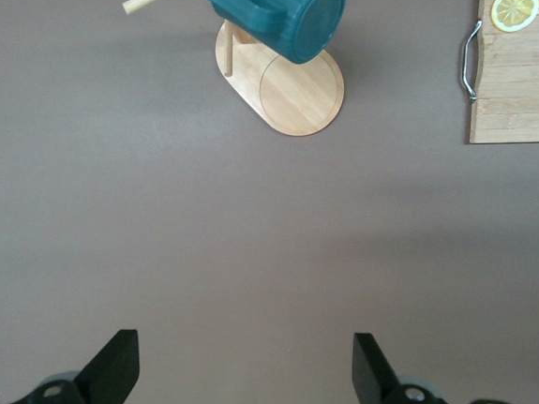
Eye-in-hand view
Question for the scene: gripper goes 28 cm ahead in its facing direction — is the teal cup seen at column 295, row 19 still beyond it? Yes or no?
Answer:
no
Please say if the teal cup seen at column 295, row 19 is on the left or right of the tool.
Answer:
Looks like right.
